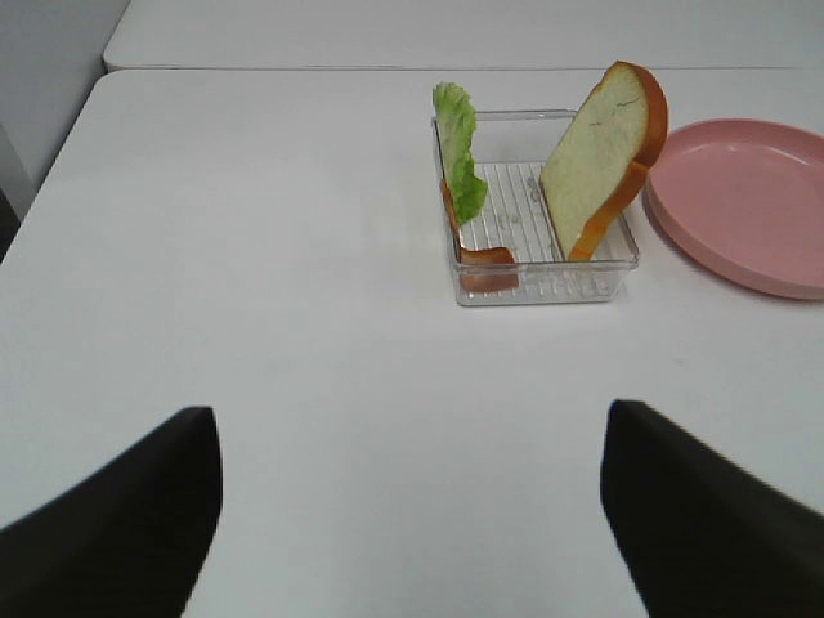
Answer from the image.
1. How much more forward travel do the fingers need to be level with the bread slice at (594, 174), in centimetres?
That'd be 37.6 centimetres.
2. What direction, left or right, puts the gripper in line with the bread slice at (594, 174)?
Easy: right.
